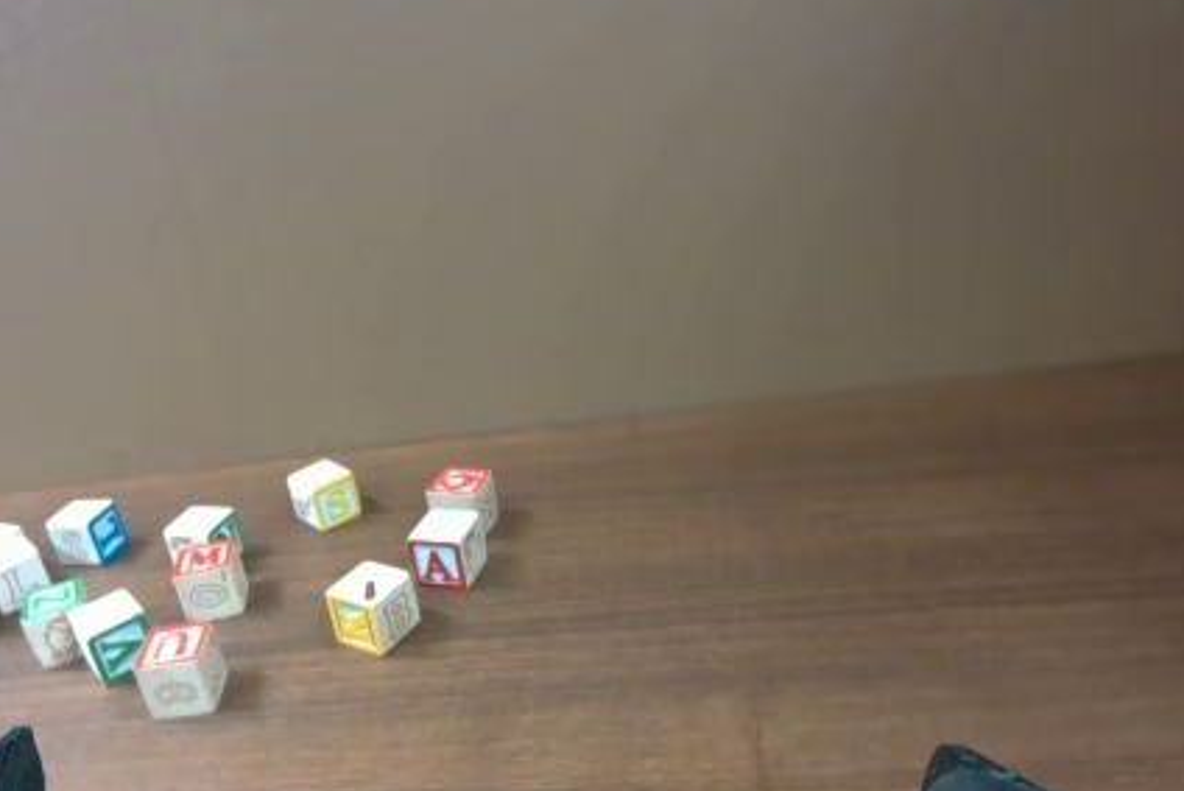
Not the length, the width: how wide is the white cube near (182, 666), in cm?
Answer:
3.9 centimetres
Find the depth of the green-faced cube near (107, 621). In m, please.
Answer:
0.431 metres
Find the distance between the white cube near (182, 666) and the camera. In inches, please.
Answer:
15.6 inches
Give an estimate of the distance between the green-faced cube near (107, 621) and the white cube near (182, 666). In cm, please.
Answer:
6.1 centimetres
